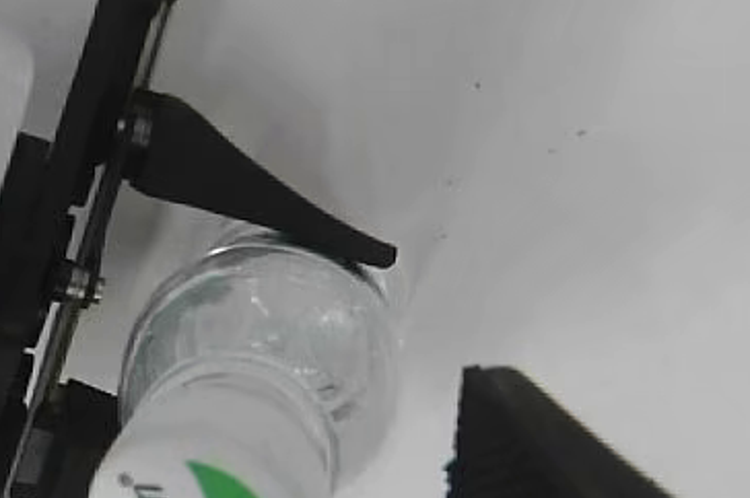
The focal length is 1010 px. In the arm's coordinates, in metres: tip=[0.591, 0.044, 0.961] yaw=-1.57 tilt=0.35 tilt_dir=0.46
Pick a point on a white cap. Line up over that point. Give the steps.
White cap: pixel (209, 494)
Where the gripper would land: (248, 405)
Offset right in the image ≈ -0.004 m
Offset up in the image ≈ -0.009 m
Image right, in the arm's axes = (cos(yaw), sin(yaw)) = (cos(-1.57), sin(-1.57)) = (0.001, -1.000)
Image up, in the arm's axes = (-sin(yaw), cos(yaw)) = (1.000, 0.001)
Move = offset right × image right + offset up × image up = -0.004 × (0.001, -1.000) + (-0.009) × (1.000, 0.001) = (-0.009, 0.004) m
Target = tip + move = (0.591, 0.044) + (-0.009, 0.004) = (0.582, 0.048) m
Distance to move = √((-0.009)² + 0.004²) = 0.010 m
Already lined up (within 0.02 m)? 0.010 < 0.02, so yes
